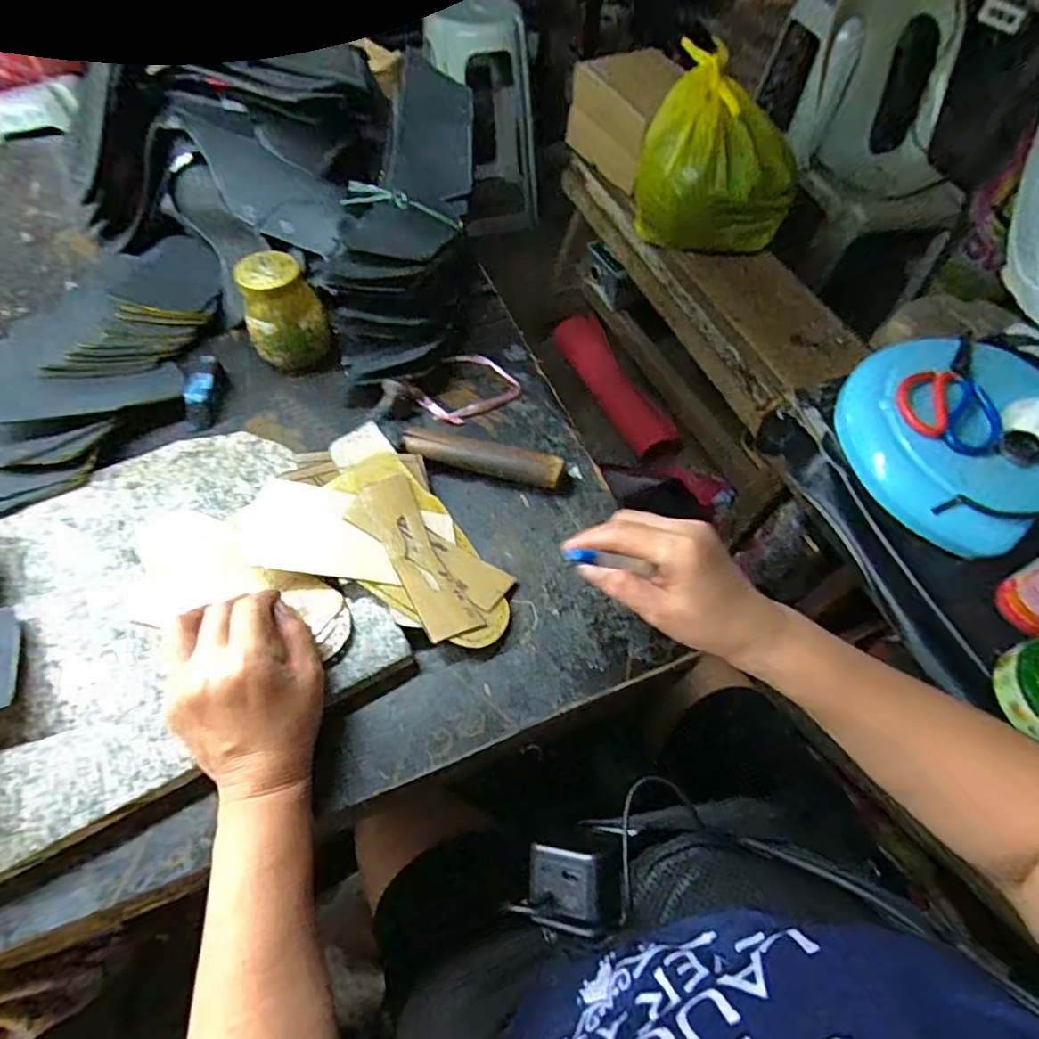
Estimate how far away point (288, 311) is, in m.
0.489
